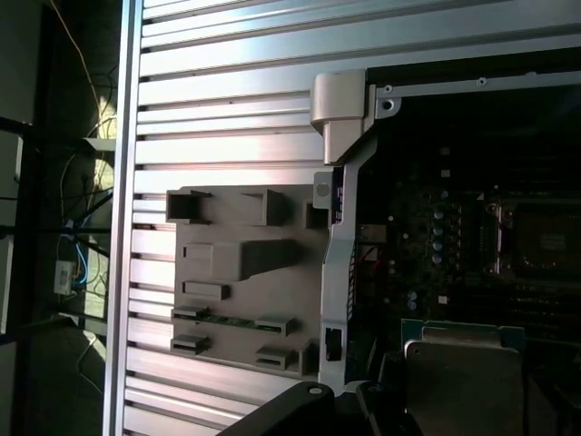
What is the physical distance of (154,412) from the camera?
14.69 inches

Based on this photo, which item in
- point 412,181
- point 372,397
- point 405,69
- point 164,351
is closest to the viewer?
point 372,397

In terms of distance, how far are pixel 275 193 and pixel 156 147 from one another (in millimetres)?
152

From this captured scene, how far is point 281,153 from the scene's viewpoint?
34.8 centimetres

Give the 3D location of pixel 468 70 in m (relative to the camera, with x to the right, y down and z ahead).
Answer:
(0.087, -0.074, 0.174)

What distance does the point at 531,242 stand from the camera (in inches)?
9.31

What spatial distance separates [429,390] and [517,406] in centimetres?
3.1

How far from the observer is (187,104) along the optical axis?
14.68 inches

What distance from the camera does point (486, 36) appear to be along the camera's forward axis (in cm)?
30.9

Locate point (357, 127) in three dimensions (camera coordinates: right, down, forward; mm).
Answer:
(36, -51, 193)

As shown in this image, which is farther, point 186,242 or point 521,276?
point 186,242

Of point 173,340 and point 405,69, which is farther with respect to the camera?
point 173,340

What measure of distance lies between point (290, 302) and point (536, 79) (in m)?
0.231

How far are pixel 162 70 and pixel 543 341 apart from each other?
410mm

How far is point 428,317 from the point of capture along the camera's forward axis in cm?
25.9

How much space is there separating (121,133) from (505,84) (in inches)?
14.25

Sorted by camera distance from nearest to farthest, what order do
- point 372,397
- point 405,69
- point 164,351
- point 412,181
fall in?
1. point 372,397
2. point 405,69
3. point 412,181
4. point 164,351

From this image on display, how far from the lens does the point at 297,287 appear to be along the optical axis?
0.313 metres

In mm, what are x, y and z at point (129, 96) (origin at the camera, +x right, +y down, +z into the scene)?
(-174, -137, 387)

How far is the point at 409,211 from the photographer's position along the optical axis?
0.268 meters

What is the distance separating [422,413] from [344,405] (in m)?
0.043

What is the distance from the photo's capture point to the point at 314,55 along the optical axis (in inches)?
13.49

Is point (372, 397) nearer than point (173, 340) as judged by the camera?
Yes
